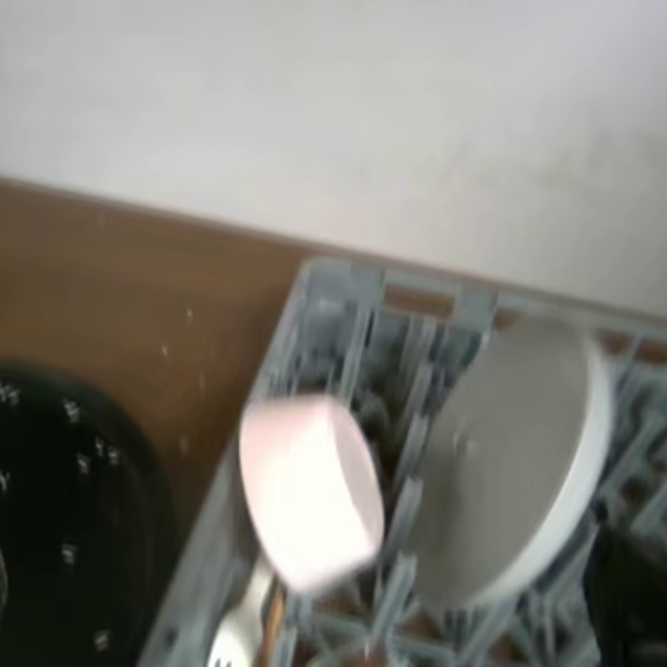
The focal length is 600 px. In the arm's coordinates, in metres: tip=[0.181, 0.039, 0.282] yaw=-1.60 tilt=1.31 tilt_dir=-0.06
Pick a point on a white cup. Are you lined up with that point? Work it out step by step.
White cup: pixel (310, 473)
Spot straight below the gripper: below the image
Offset right in the image ≈ 0.029 m
Offset up in the image ≈ 0.153 m
Image right, in the arm's axes = (cos(yaw), sin(yaw)) = (cos(-1.60), sin(-1.60)) = (-0.029, -1.000)
Image up, in the arm's axes = (-sin(yaw), cos(yaw)) = (1.000, -0.029)
Move = offset right × image right + offset up × image up = 0.029 × (-0.029, -1.000) + 0.153 × (1.000, -0.029) = (0.152, -0.033) m
New position = tip + move = (0.181, 0.039) + (0.152, -0.033) = (0.333, 0.006) m
Length of the move = √(0.152² + (-0.033)²) = 0.156 m
Lined up (within 0.02 m)? 0.156 ≥ 0.02, so no
